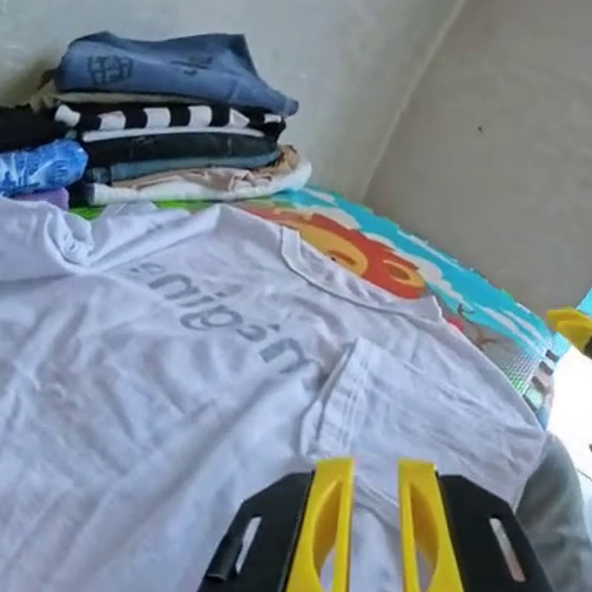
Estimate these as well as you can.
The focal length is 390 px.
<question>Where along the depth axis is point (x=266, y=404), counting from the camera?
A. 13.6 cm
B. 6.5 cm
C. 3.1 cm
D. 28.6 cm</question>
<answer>D</answer>
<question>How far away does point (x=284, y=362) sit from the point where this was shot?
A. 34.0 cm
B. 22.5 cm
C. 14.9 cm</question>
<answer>A</answer>
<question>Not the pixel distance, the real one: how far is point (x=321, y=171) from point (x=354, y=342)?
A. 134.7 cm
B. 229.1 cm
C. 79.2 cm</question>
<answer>A</answer>
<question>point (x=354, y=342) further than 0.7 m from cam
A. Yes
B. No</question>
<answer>B</answer>
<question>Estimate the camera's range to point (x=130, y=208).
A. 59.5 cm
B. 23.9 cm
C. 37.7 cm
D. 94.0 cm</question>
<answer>A</answer>
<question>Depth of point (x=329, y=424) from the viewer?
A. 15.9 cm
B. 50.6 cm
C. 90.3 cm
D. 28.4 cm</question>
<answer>D</answer>
